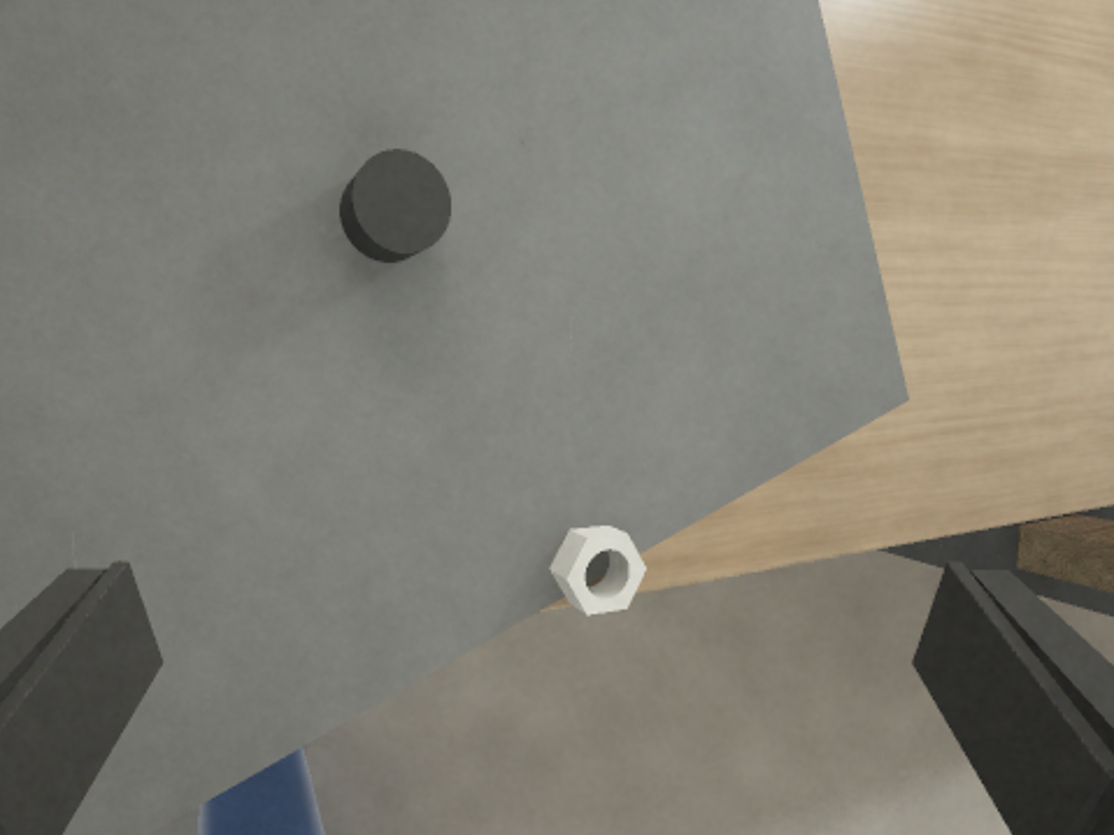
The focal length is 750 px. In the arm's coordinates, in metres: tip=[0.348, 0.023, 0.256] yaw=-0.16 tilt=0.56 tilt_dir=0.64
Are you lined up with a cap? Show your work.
Cap: at (396, 205)
Spot straight below the gripper: (314, 440)
Gap right in the picture ≈ 0.026 m
Gap up in the picture ≈ 0.079 m
Picture right, in the arm's axes = (cos(yaw), sin(yaw)) = (cos(-0.16), sin(-0.16)) = (0.987, -0.159)
Picture up, in the arm's axes = (-sin(yaw), cos(yaw)) = (0.159, 0.987)
Move = gap right × picture right + gap up × picture up = 0.026 × (0.987, -0.159) + 0.079 × (0.159, 0.987) = (0.038, 0.074) m
Target = tip + move = (0.348, 0.023) + (0.038, 0.074) = (0.386, 0.097) m
Distance to move = √(0.038² + 0.074²) = 0.083 m
Lined up (within 0.02 m)? 0.083 ≥ 0.02, so no
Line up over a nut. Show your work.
Nut: at (615, 577)
Spot straight below the gripper: (314, 440)
Gap right in the picture ≈ 0.120 m
Gap up in the picture ≈ -0.063 m
Picture right, in the arm's axes = (cos(yaw), sin(yaw)) = (cos(-0.16), sin(-0.16)) = (0.987, -0.159)
Picture up, in the arm's axes = (-sin(yaw), cos(yaw)) = (0.159, 0.987)
Move = gap right × picture right + gap up × picture up = 0.120 × (0.987, -0.159) + (-0.063) × (0.159, 0.987) = (0.108, -0.081) m
Target = tip + move = (0.348, 0.023) + (0.108, -0.081) = (0.456, -0.058) m
Distance to move = √(0.108² + (-0.081)²) = 0.135 m
Already lined up (within 0.02 m)? 0.135 ≥ 0.02, so no
